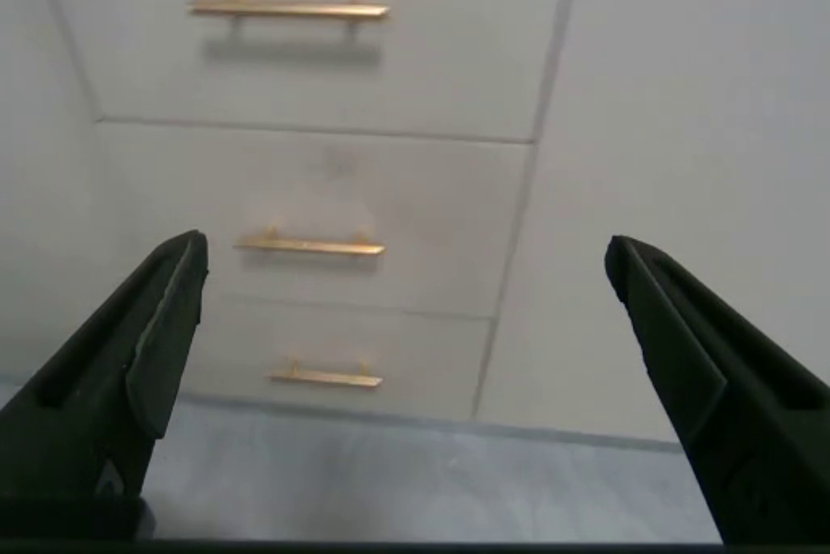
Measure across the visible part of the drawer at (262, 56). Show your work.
Physical span ≈ 36.7 cm
Opposite edges: (79, 56), (544, 56)
Apparent span = 544 − 79 = 465 px
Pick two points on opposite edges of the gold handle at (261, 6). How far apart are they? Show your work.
Physical span ≈ 14.1 cm
Opposite edges: (189, 4), (388, 12)
Apparent span = √((388 − 189)² + (12 − 4)²) = 199 px
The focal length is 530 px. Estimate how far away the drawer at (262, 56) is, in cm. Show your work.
Distance = focal length × physical span / apparent span = 530 × 36.7 / 465 = 41.8 cm
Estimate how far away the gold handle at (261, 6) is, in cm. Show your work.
Distance = focal length × physical span / apparent span = 530 × 14.1 / 199 = 37.6 cm
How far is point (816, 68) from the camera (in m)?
0.376
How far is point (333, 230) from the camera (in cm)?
51.4
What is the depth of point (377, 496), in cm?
73.3
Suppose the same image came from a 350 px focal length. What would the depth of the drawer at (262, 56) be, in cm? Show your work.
Distance = focal length × physical span / apparent span = 350 × 36.7 / 465 = 27.6 cm
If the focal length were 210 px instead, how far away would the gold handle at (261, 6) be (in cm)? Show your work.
Distance = focal length × physical span / apparent span = 210 × 14.1 / 199 = 14.9 cm
